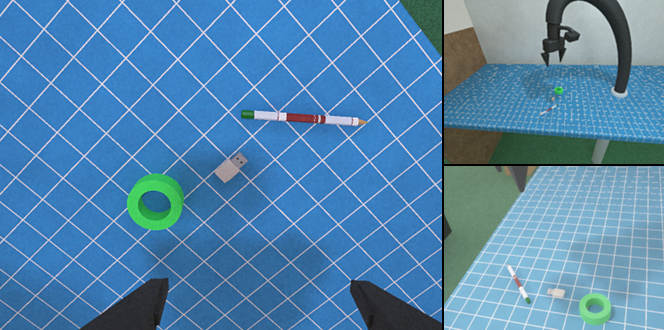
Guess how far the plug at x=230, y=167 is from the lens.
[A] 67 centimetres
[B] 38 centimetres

[B] 38 centimetres

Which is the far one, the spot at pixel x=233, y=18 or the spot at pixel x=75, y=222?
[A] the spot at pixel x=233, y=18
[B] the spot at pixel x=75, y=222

[B] the spot at pixel x=75, y=222

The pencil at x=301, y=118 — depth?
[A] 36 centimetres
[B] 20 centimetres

[A] 36 centimetres

